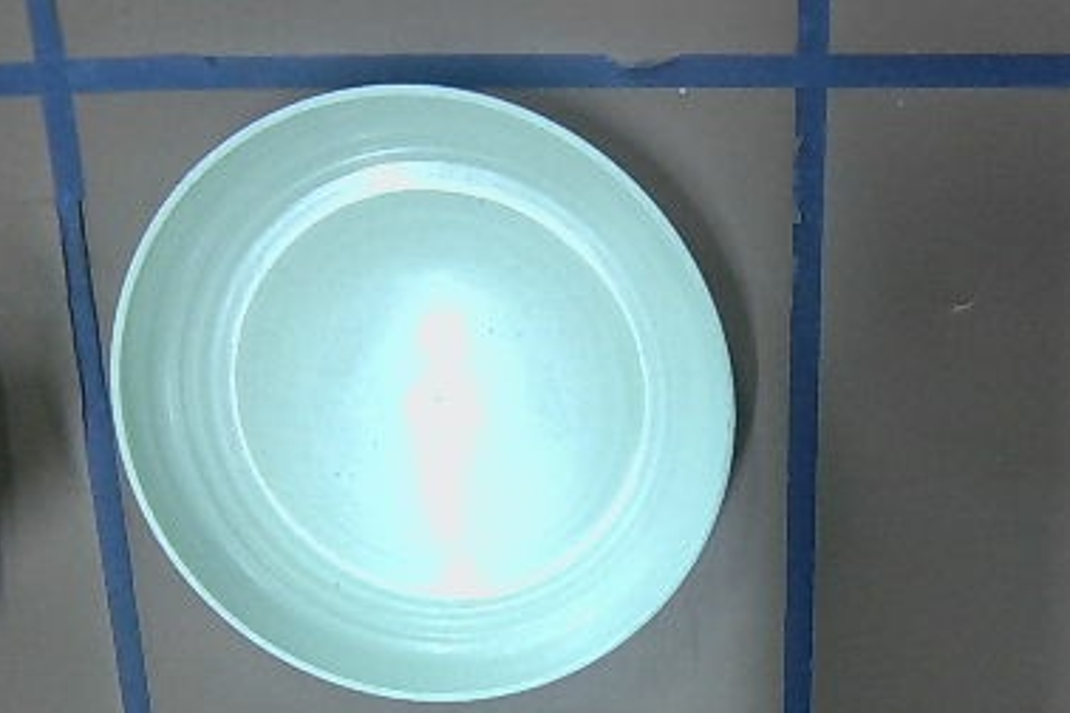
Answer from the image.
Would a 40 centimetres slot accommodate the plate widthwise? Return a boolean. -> true
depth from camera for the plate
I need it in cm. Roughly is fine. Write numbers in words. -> forty-four centimetres
